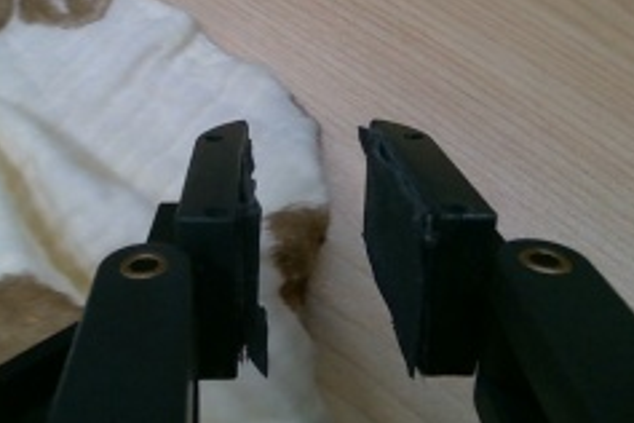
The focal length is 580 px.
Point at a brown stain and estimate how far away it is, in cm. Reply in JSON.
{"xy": [295, 223], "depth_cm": 13.7}
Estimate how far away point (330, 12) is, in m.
0.18
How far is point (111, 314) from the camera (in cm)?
6.1
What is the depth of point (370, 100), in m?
0.16
